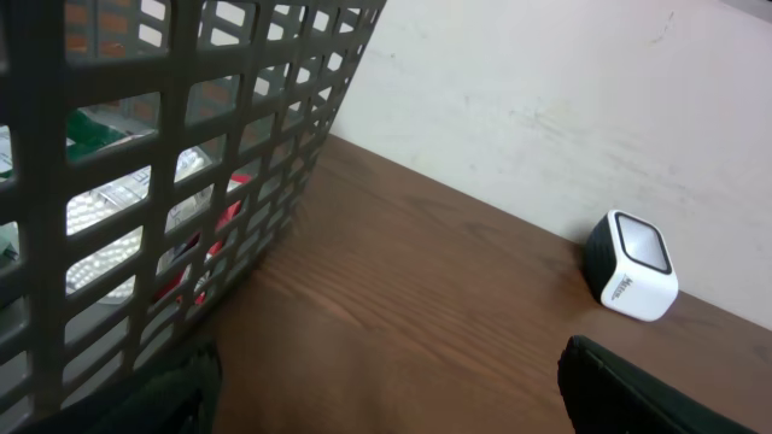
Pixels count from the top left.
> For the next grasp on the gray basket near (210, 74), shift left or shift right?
Left
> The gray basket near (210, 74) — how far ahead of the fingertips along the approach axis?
2.0 inches
